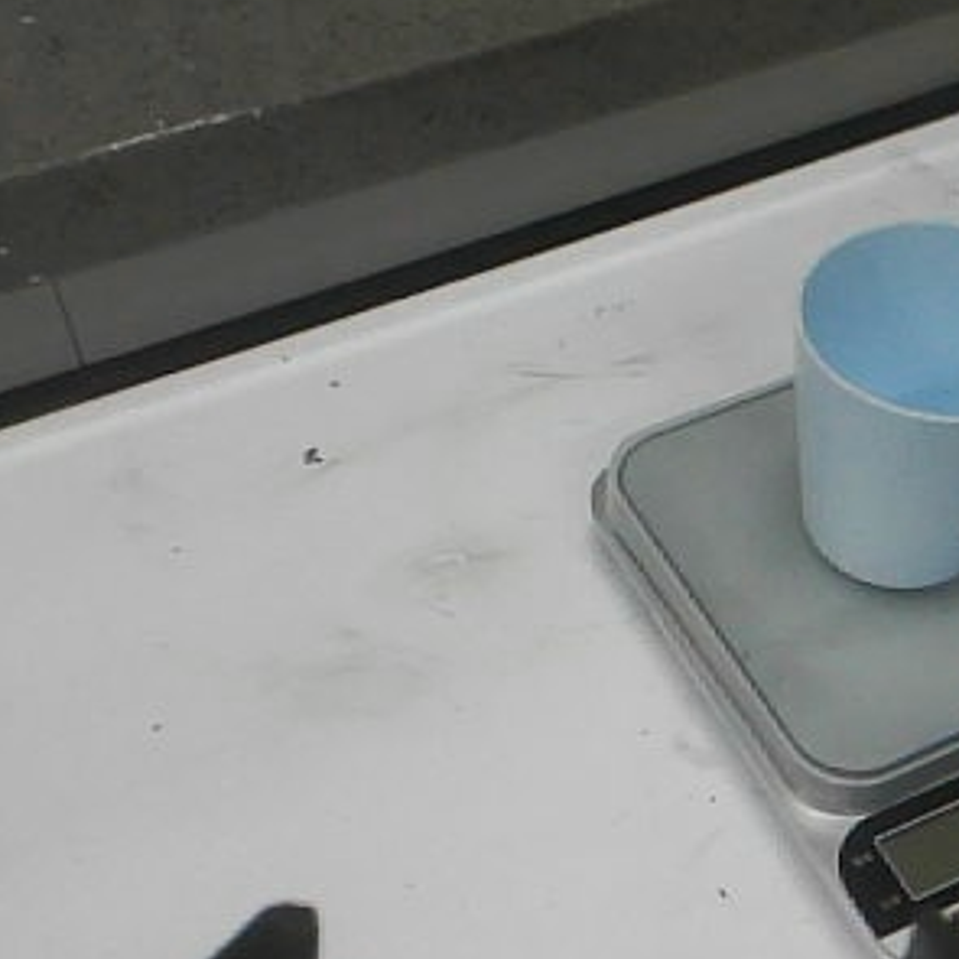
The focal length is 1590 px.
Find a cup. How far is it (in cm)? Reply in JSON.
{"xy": [937, 329], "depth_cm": 44.2}
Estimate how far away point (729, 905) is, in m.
0.442
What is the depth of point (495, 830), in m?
0.456
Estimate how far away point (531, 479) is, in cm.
53.9
